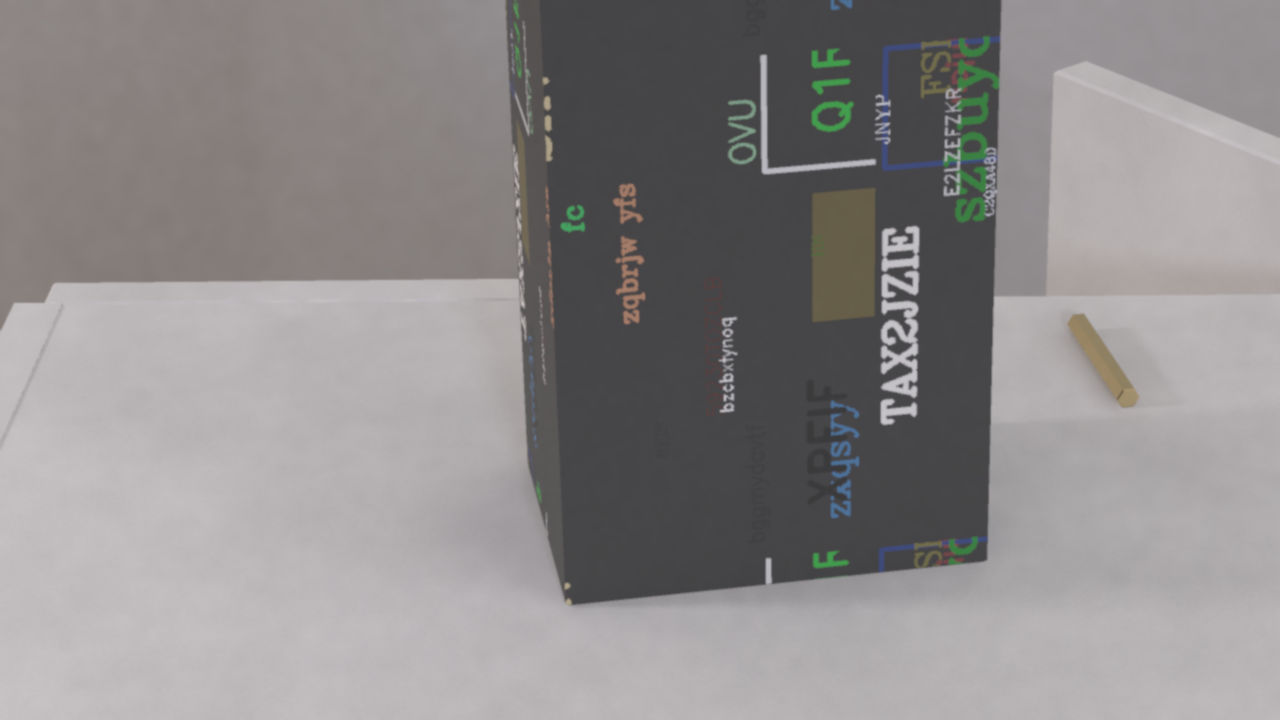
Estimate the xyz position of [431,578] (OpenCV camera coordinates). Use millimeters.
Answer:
(-48, 50, 739)

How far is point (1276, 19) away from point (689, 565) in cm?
273.1

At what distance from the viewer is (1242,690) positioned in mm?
688

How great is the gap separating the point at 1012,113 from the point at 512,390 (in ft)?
8.871

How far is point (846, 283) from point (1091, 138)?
0.322 metres

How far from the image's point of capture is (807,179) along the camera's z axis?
68.8cm

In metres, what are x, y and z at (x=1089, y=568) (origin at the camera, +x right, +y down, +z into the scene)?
(0.103, 0.048, 0.735)

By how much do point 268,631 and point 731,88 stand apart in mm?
162

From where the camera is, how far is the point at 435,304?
869mm

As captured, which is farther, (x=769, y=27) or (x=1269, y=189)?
(x=1269, y=189)

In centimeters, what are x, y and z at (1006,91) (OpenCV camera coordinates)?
(39.5, -28.9, 346.8)

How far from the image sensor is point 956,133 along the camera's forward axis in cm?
68.9

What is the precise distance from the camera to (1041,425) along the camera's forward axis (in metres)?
0.798

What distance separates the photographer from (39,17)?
376.3 cm

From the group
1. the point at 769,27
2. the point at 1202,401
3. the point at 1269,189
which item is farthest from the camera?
the point at 1269,189

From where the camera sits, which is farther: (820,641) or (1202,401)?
(1202,401)

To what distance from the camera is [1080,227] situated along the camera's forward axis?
3.346ft

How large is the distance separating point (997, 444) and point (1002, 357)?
0.048 meters

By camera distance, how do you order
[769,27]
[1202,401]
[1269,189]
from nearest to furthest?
[769,27] < [1202,401] < [1269,189]

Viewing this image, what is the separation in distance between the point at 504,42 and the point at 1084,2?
25.83 inches

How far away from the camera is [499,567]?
0.743 meters

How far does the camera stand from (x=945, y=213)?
2.287 feet

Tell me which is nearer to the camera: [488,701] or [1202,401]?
[488,701]
